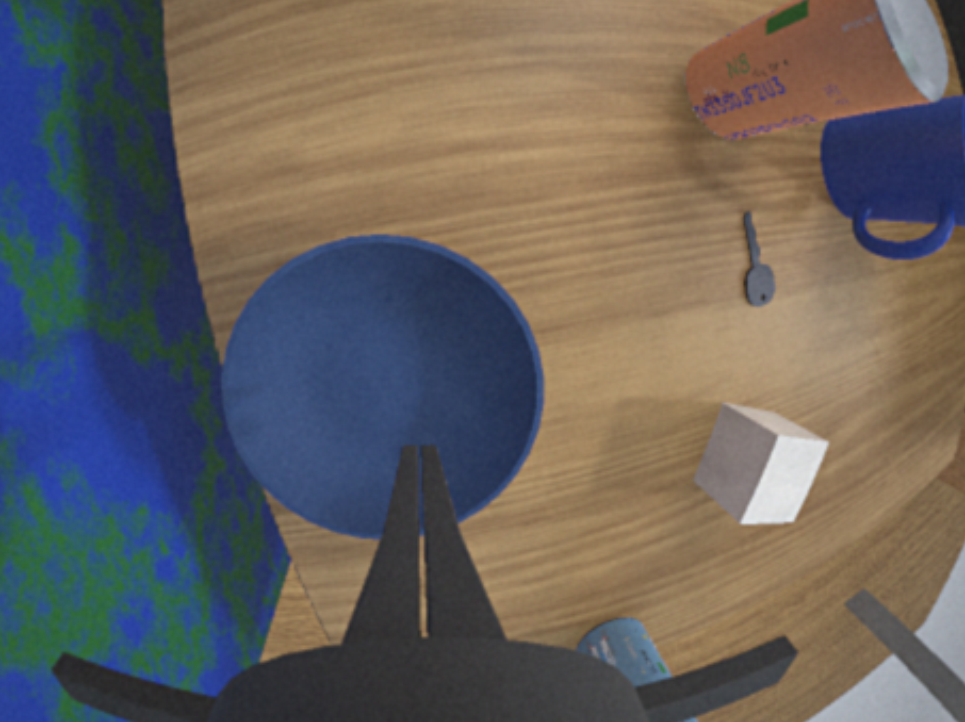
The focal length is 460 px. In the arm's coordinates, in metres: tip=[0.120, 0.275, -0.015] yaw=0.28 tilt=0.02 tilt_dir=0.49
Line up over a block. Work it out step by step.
Block: at (759, 465)
Where the gripper would land: (415, 394)
Gap right in the image ≈ 0.175 m
Gap up in the image ≈ -0.035 m
Image right, in the arm's axes = (cos(yaw), sin(yaw)) = (cos(0.28), sin(0.28)) = (0.961, 0.276)
Image up, in the arm's axes = (-sin(yaw), cos(yaw)) = (-0.276, 0.961)
Move = gap right * image right + gap up * image up = 0.175 * (0.961, 0.276) + (-0.035) * (-0.276, 0.961) = (0.178, 0.015) m
Goal = tip + move = (0.120, 0.275) + (0.178, 0.015) = (0.298, 0.290) m
Distance to move = sqrt(0.178^2 + 0.015^2) = 0.179 m
Already lined up (within 0.02 m)? 0.179 >= 0.02, so no
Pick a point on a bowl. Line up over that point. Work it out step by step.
Bowl: at (380, 380)
Where the gripper would land: (415, 394)
Gap right in the image ≈ -0.016 m
Gap up in the image ≈ 0.008 m
Image right, in the arm's axes = (cos(yaw), sin(yaw)) = (cos(0.28), sin(0.28)) = (0.961, 0.276)
Image up, in the arm's axes = (-sin(yaw), cos(yaw)) = (-0.276, 0.961)
Move = gap right * image right + gap up * image up = -0.016 * (0.961, 0.276) + 0.008 * (-0.276, 0.961) = (-0.018, 0.003) m
Goal = tip + move = (0.120, 0.275) + (-0.018, 0.003) = (0.102, 0.278) m
Distance to move = sqrt((-0.018)^2 + 0.003^2) = 0.018 m
Already lined up (within 0.02 m)? 0.018 < 0.02, so yes
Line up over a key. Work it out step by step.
Key: at (757, 271)
Where the gripper would land: (415, 394)
Gap right in the image ≈ 0.192 m
Gap up in the image ≈ 0.061 m
Image right, in the arm's axes = (cos(yaw), sin(yaw)) = (cos(0.28), sin(0.28)) = (0.961, 0.276)
Image up, in the arm's axes = (-sin(yaw), cos(yaw)) = (-0.276, 0.961)
Move = gap right * image right + gap up * image up = 0.192 * (0.961, 0.276) + 0.061 * (-0.276, 0.961) = (0.168, 0.112) m
Goal = tip + move = (0.120, 0.275) + (0.168, 0.112) = (0.288, 0.387) m
Distance to move = sqrt(0.168^2 + 0.112^2) = 0.202 m
Already lined up (within 0.02 m)? 0.202 >= 0.02, so no
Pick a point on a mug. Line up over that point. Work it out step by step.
Mug: at (887, 179)
Where the gripper would land: (415, 394)
Gap right in the image ≈ 0.263 m
Gap up in the image ≈ 0.122 m
Image right, in the arm's axes = (cos(yaw), sin(yaw)) = (cos(0.28), sin(0.28)) = (0.961, 0.276)
Image up, in the arm's axes = (-sin(yaw), cos(yaw)) = (-0.276, 0.961)
Move = gap right * image right + gap up * image up = 0.263 * (0.961, 0.276) + 0.122 * (-0.276, 0.961) = (0.219, 0.190) m
Goal = tip + move = (0.120, 0.275) + (0.219, 0.190) = (0.339, 0.465) m
Distance to move = sqrt(0.219^2 + 0.190^2) = 0.290 m
Already lined up (within 0.02 m)? 0.290 >= 0.02, so no
